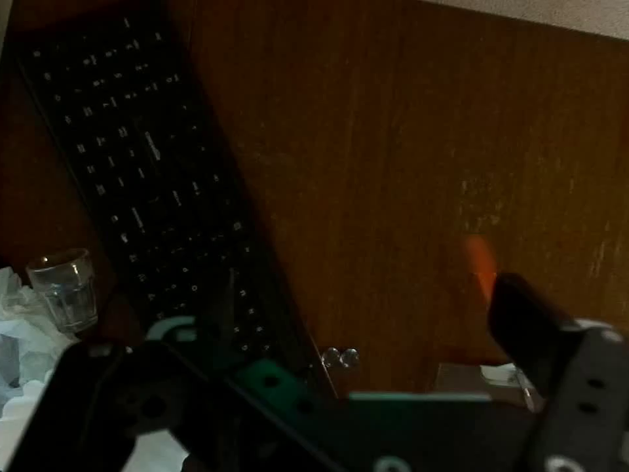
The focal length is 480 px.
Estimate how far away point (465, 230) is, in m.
0.493
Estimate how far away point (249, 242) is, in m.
0.445
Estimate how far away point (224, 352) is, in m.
0.109
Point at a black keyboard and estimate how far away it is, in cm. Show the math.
Position in the image: (106, 69)
Endpoints: (103, 243), (241, 183)
Size in the image = sqrt((241 - 103)^2 + (243 - 183)^2) = 150 px
Actual size ≈ 13.3 cm
Distance from the camera = focal length * actual size / size in the image = 480 * 13.3 / 150 = 42.6 cm
